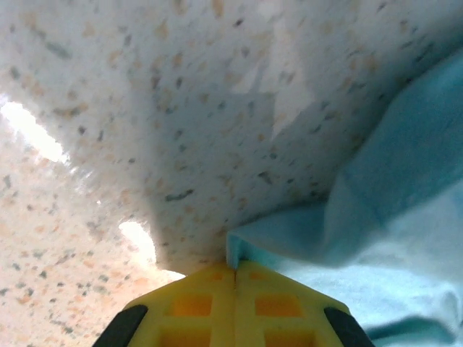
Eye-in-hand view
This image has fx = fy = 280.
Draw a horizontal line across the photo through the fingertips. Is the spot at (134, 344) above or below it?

Below.

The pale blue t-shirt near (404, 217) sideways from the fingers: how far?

Right 48 mm.

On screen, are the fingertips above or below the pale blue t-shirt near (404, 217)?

Below.

